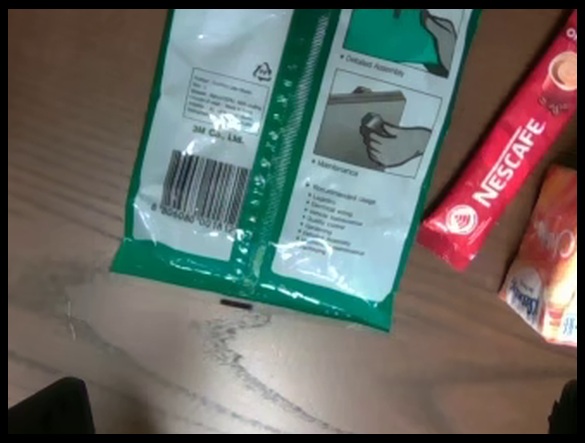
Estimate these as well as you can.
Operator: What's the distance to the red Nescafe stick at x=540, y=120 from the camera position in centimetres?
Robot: The distance from the camera to the red Nescafe stick at x=540, y=120 is 26.2cm.
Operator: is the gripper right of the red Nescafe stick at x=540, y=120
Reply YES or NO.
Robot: NO
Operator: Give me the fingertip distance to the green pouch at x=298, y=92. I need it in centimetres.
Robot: The green pouch at x=298, y=92 sits 17.4cm from the gripper's fingertips.
